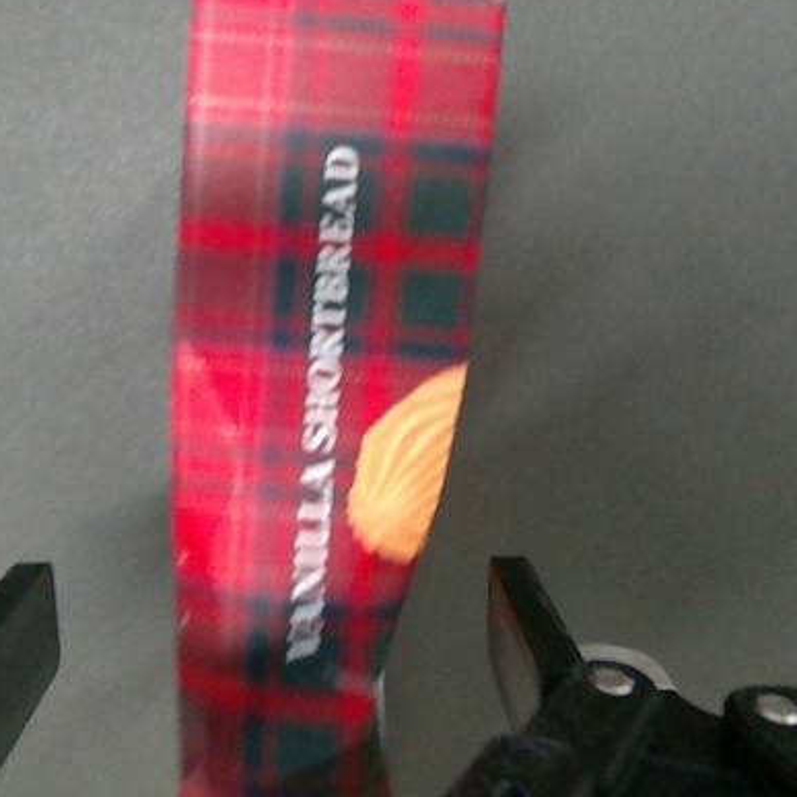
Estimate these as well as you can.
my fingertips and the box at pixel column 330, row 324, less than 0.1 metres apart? Yes
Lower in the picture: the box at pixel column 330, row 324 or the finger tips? The finger tips
